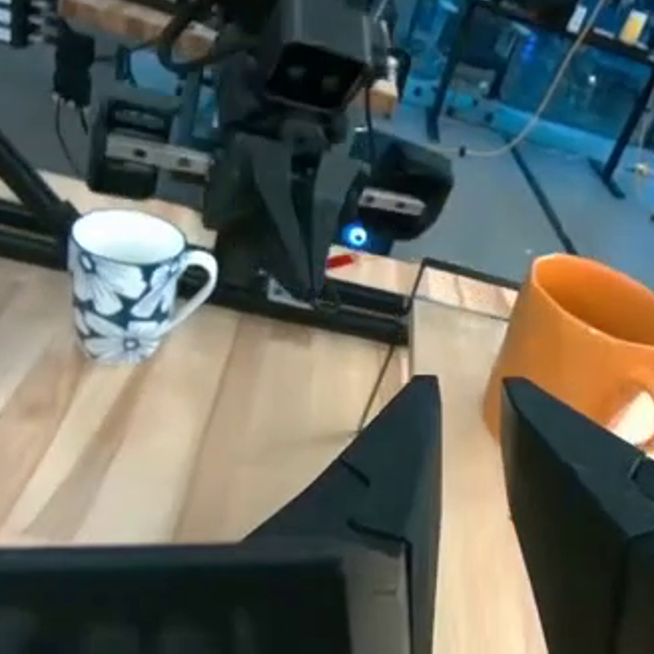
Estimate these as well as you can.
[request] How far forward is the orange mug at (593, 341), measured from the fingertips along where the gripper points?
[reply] About 0.210 metres, forward only.
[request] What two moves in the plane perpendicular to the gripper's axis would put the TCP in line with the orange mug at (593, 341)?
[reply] It's 0.077 metres right and 0.088 metres down.
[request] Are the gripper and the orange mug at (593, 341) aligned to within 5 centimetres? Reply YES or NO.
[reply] NO
